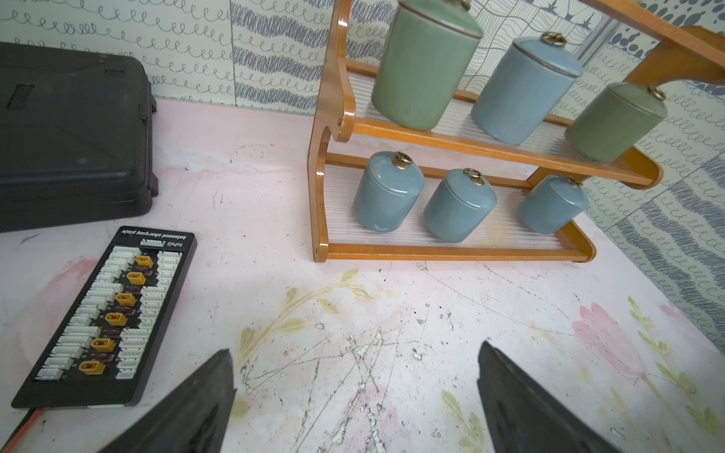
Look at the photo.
Prompt: Relative to the gripper, how far over to the left or right is the black connector board near (106, 313) in cm? Digits only. Positive means right.
Response: -20.7

Prompt: How far in front of the tool tip does the black connector board near (106, 313) sit along the tool axis, ignoring sideways offset in cm? Digits only.
Response: 9.2

